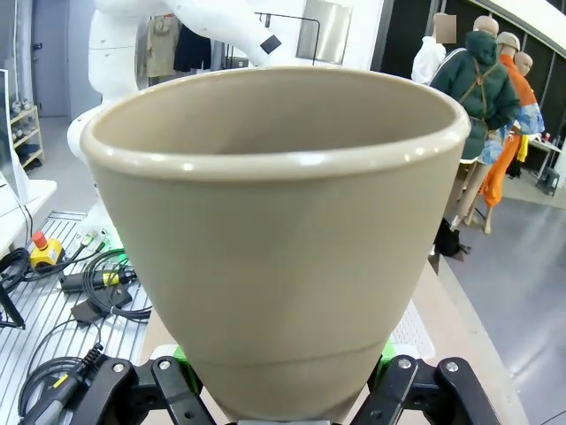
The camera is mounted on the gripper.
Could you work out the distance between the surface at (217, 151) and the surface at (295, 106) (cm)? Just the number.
3
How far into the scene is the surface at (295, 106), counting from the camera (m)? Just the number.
0.11
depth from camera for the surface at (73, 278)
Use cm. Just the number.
65
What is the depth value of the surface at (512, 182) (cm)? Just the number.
376
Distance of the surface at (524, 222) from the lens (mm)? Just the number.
2868
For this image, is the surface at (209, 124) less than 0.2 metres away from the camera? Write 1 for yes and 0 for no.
1
